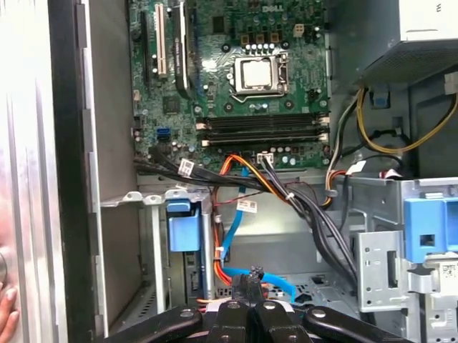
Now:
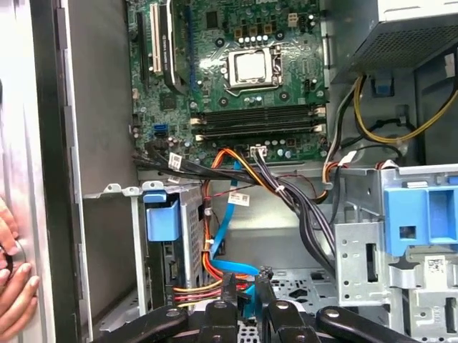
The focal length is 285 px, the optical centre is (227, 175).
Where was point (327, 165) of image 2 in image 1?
[330, 173]
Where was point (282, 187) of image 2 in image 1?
[292, 195]
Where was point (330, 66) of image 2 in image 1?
[332, 77]
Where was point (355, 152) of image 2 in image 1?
[364, 162]
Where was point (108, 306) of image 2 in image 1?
[115, 319]
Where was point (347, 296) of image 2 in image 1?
[369, 301]
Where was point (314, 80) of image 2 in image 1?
[318, 90]
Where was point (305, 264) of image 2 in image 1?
[305, 268]
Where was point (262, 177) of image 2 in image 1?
[272, 184]
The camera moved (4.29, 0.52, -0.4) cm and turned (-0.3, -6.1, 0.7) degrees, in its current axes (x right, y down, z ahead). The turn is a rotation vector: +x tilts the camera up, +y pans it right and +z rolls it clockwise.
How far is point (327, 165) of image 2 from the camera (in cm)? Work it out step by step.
In image 1: (330, 173)
Lens distortion: small
With the camera's turn undone = (330, 173) rotated by (0.3, 6.1, -0.7) degrees = (366, 170)
Disparity in x = 366 - 327 = 39 px
Pixels from centre = 366 - 227 = 139 px
Depth = (focal length × move right - pixels from centre × move ahead) / disparity = (285 × 4.29 - 139 × (-0.4)) / 39 = (1222.65 - (-55.6)) / 39 = 1278.25 / 39 = 32.8 cm
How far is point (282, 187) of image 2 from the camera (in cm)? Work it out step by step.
In image 1: (292, 195)
Lens distortion: small
With the camera's turn undone = (292, 195) rotated by (0.3, 6.1, -0.7) degrees = (325, 193)
Disparity in x = 325 - 282 = 43 px
Pixels from centre = 325 - 227 = 98 px
Depth = (focal length × move right - pixels from centre × move ahead) / disparity = (285 × 4.29 - 98 × (-0.4)) / 43 = (1222.65 - (-39.2)) / 43 = 1261.85 / 43 = 29.3 cm
